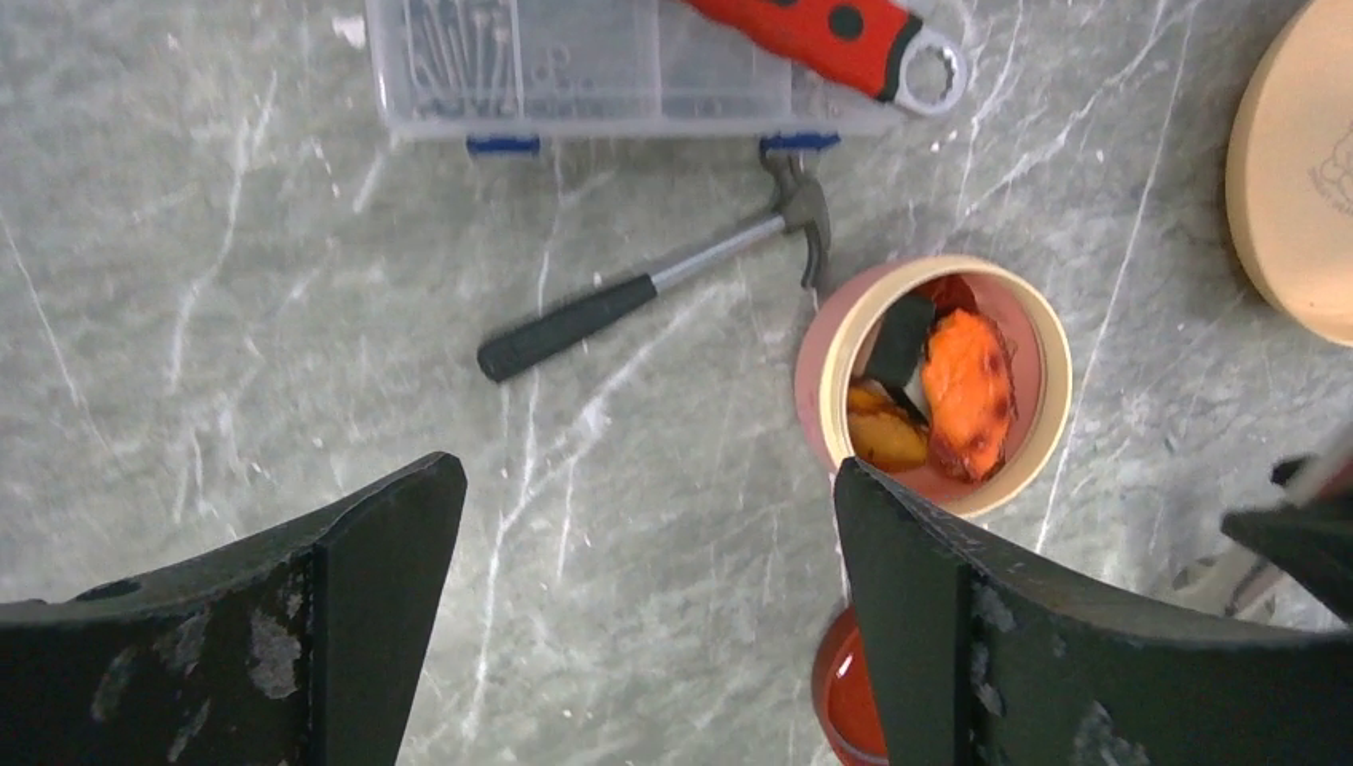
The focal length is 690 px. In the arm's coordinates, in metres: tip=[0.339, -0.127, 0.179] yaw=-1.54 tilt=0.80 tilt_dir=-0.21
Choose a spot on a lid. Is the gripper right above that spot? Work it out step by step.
Lid: pixel (1289, 160)
Going straight down, the gripper lands at: (576, 384)
Gap right in the picture ≈ 0.378 m
Gap up in the picture ≈ 0.115 m
Picture right, in the arm's axes = (cos(yaw), sin(yaw)) = (cos(-1.54), sin(-1.54)) = (0.031, -1.000)
Picture up, in the arm's axes = (-sin(yaw), cos(yaw)) = (1.000, 0.031)
Move = gap right · picture right + gap up · picture up = 0.378 · (0.031, -1.000) + 0.115 · (1.000, 0.031) = (0.127, -0.374) m
Target = tip + move = (0.339, -0.127) + (0.127, -0.374) = (0.466, -0.501) m
Distance to move = √(0.127² + (-0.374)²) = 0.395 m
Lined up (within 0.02 m)? 0.395 ≥ 0.02, so no
